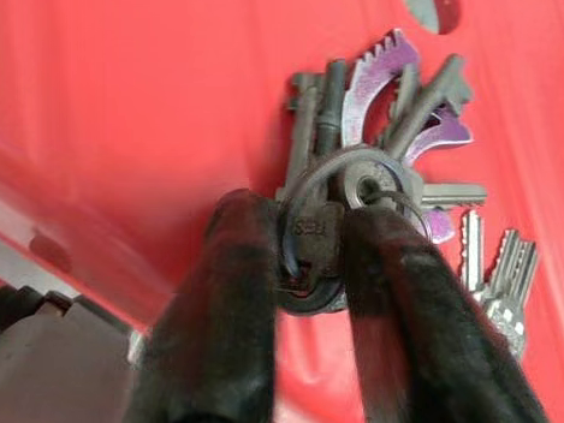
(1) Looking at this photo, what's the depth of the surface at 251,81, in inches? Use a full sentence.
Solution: The surface at 251,81 lies at roughly 4.4 inches from the camera.
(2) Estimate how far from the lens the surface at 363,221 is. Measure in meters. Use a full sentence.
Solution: The camera sees the surface at 363,221 at a depth of 0.094 meters.
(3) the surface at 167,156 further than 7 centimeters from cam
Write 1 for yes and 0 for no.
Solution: 1
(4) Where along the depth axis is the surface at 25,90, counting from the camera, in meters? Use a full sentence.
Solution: From the lens, the surface at 25,90 is about 0.086 meters away.
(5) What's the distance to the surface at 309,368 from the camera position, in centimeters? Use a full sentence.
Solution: The surface at 309,368 appears at a camera distance of 10.5 centimeters.
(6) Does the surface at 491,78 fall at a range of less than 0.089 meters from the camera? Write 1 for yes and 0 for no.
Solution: 0
